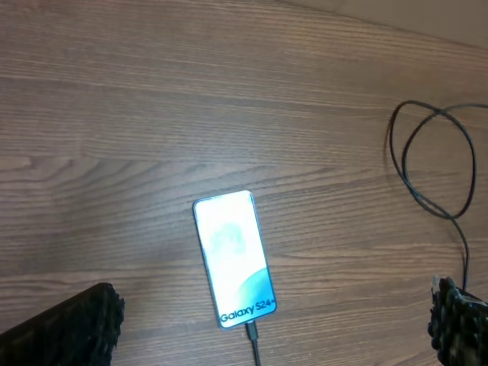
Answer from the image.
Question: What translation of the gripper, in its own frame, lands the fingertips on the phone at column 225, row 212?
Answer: Left: 6.8 cm, down: 14.2 cm, forward: 28.3 cm.

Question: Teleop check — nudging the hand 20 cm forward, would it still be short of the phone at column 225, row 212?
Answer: Yep.

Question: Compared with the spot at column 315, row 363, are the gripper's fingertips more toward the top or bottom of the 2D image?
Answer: Top.

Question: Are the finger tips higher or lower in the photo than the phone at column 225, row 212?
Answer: Lower.

